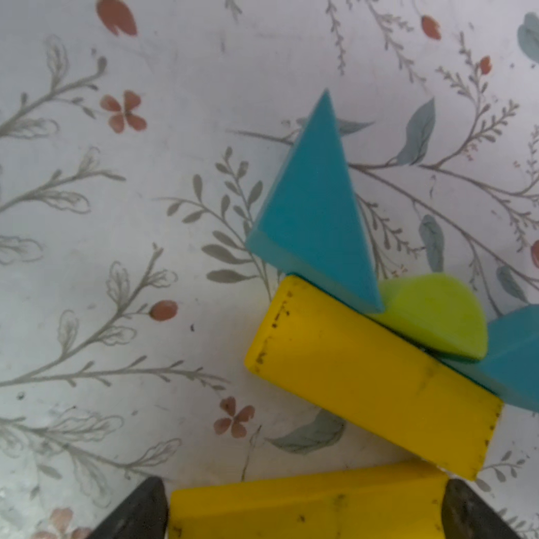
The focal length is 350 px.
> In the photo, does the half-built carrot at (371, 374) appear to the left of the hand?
no
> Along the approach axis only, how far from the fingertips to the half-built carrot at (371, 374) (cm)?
2.8 centimetres
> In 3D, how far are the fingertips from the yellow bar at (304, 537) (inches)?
0.6 inches
